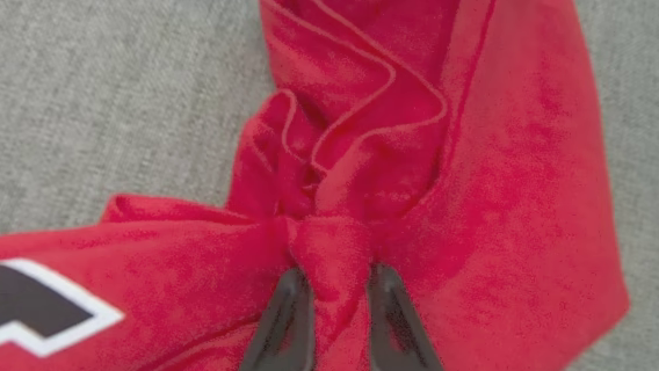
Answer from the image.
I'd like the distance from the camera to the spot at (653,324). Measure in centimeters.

Approx. 13.0cm

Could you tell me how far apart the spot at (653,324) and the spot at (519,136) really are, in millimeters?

Approx. 55mm

